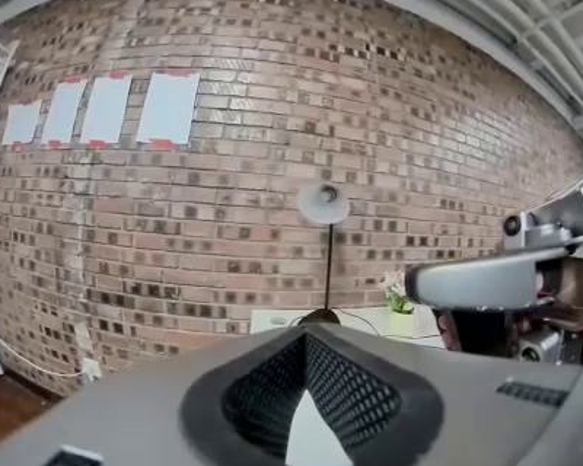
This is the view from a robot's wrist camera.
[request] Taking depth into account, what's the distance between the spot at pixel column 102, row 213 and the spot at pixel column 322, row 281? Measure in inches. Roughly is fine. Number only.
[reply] 35
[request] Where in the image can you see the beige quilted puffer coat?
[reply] Not found.
